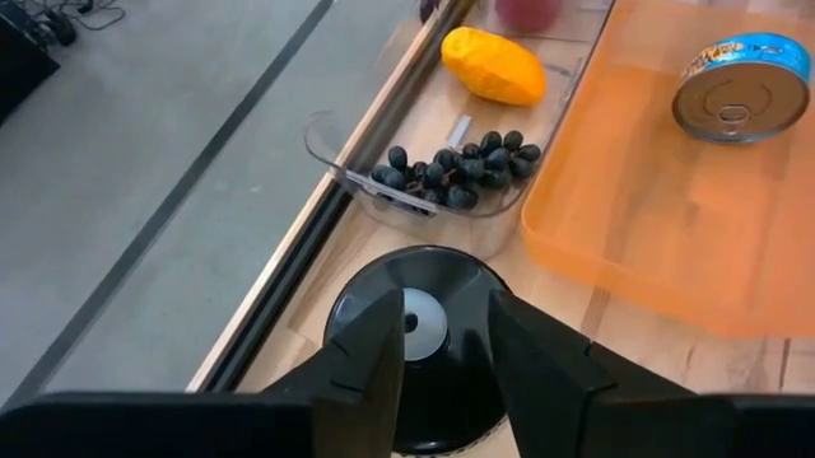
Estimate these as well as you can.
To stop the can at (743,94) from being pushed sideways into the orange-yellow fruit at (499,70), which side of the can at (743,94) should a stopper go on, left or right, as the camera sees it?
left
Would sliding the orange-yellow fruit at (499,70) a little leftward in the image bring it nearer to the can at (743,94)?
no
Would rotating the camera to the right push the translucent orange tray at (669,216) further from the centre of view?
no
